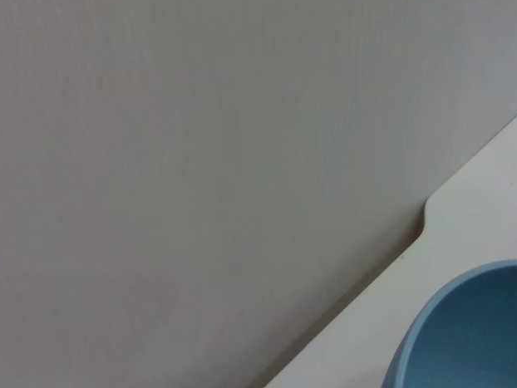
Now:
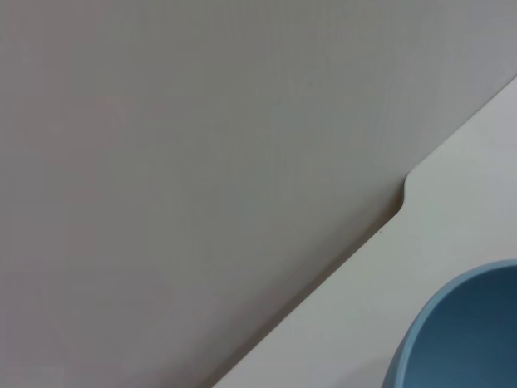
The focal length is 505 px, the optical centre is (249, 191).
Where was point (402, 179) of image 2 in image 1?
[421, 205]
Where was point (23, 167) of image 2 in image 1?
[76, 204]
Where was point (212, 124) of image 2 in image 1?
[246, 157]
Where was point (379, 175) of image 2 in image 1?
[400, 200]
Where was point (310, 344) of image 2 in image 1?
[337, 369]
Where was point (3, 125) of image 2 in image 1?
[60, 167]
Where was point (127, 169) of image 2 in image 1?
[168, 202]
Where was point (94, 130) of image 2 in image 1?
[140, 168]
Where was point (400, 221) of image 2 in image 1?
[421, 246]
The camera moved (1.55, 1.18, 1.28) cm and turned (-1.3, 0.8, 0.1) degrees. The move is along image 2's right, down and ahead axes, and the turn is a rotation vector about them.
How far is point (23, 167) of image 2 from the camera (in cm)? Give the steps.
Same point in image 1: (76, 204)
Lens distortion: small
Corrected for the turn = (76, 204) rotated by (1.3, -0.8, -0.1) degrees = (68, 193)
Parallax in x = 68 - 23 = 45 px
Pixels from centre = 68 - 249 = -181 px
Depth = (focal length * move right - pixels from centre * move ahead) / parallax = (505 * 1.55 - (-181) * 1.28) / 45 = (782.75 - (-231.68)) / 45 = 1014.43 / 45 = 22.5 cm
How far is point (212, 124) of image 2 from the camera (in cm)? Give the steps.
Same point in image 1: (246, 157)
Lens distortion: small
Corrected for the turn = (246, 157) rotated by (1.3, -0.8, -0.1) degrees = (239, 145)
Parallax in x = 239 - 212 = 27 px
Pixels from centre = 239 - 249 = -10 px
Depth = (focal length * move right - pixels from centre * move ahead) / parallax = (505 * 1.55 - (-10) * 1.28) / 27 = (782.75 - (-12.8)) / 27 = 795.55 / 27 = 29.5 cm
